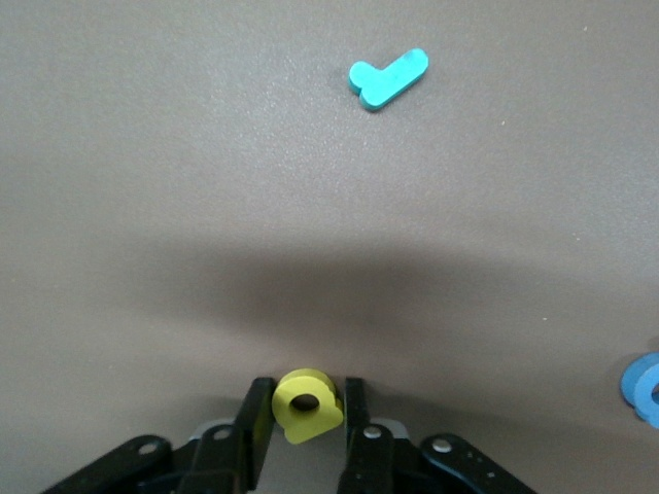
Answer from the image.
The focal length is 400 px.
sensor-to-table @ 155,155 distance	0.145 m
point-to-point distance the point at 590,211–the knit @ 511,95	knit not visible
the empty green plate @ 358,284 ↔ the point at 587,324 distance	not in the image
